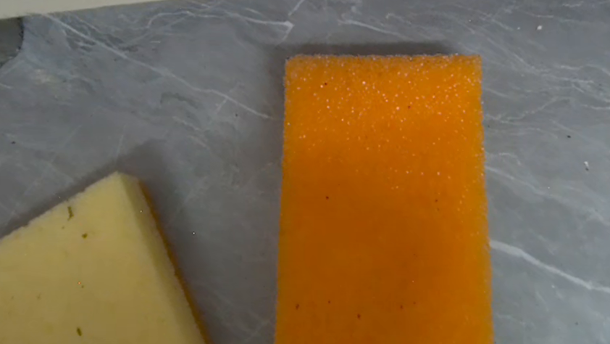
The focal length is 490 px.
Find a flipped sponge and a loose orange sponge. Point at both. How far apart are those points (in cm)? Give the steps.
Flipped sponge: at (61, 334), depth ≈ 15.2 cm
Loose orange sponge: at (383, 250), depth ≈ 15.6 cm
Difference across the image ≈ 10.3 cm
Depth difference = 15.6 - 15.2 = 0.4 cm
Distance = sqrt(difference across the image^2 + depth difference^2) = sqrt(10.3^2 + 0.4^2) = 10.3 cm
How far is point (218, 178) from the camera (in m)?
0.184
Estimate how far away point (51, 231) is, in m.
0.159
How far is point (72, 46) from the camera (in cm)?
19.9
